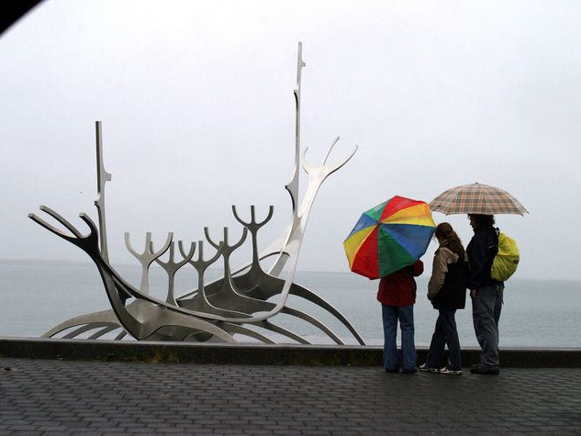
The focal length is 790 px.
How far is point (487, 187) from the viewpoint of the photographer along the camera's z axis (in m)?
8.16

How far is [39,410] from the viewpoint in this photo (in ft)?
19.1

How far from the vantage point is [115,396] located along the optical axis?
6497mm

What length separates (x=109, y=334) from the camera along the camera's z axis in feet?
69.2

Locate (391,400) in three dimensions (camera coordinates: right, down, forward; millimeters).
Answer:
(837, 1515, 6558)

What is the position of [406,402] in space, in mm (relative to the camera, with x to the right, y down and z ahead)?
(950, 1515, 6491)

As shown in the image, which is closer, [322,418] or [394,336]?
[322,418]

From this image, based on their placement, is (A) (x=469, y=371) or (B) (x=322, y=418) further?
(A) (x=469, y=371)

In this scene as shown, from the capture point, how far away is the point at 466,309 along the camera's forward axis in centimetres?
5178

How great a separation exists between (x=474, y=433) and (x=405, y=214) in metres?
2.99

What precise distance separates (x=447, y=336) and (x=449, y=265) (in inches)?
28.4

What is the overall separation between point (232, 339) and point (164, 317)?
41.3 inches

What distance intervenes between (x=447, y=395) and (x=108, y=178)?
597 cm

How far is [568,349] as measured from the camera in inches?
352

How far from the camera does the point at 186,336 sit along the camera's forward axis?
1211 centimetres

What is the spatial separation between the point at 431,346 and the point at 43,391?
12.8 feet

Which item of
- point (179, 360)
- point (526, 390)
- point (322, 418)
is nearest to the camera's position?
point (322, 418)

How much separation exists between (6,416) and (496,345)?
478 centimetres

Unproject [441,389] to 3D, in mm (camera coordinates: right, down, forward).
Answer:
(1364, 1555, 7160)

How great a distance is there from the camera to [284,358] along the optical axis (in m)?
8.57

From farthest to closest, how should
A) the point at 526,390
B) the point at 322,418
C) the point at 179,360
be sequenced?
the point at 179,360 > the point at 526,390 > the point at 322,418

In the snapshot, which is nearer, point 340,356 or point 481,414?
point 481,414

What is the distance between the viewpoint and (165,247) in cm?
1103
